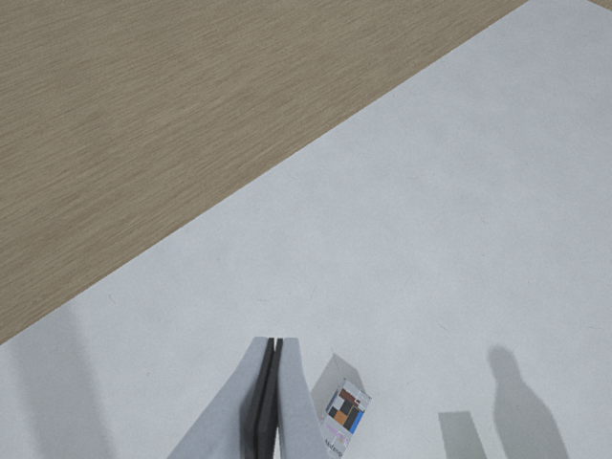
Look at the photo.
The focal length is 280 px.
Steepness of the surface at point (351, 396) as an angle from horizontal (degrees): 0°
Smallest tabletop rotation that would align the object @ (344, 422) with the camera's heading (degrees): 33°
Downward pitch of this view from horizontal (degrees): 65°
